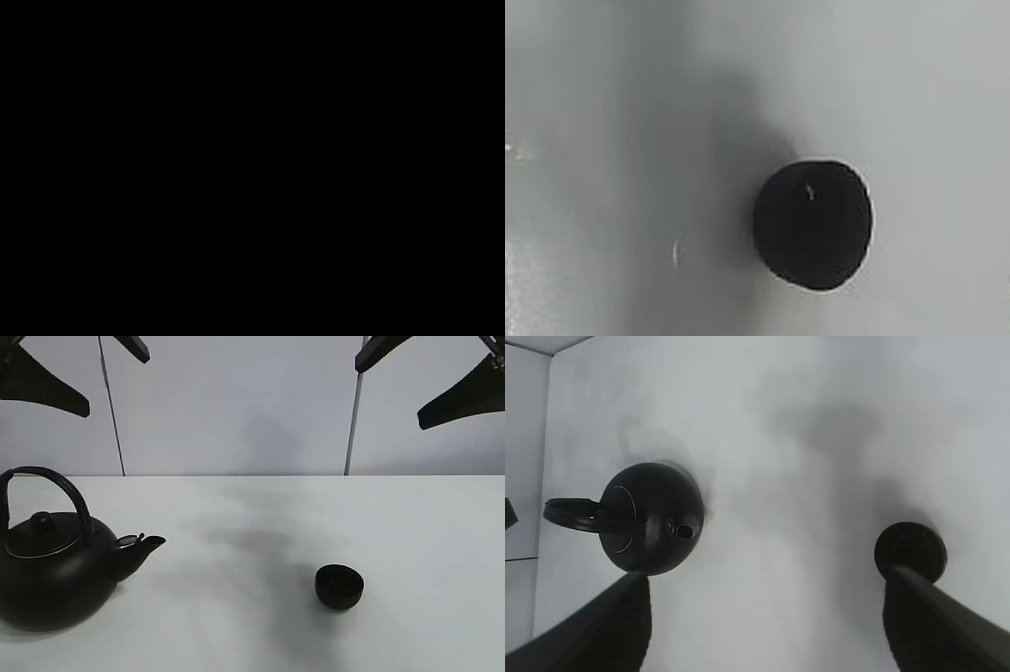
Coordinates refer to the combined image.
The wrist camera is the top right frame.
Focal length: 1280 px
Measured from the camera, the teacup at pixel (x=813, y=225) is 385 mm away.
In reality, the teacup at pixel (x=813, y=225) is 36 mm wide.
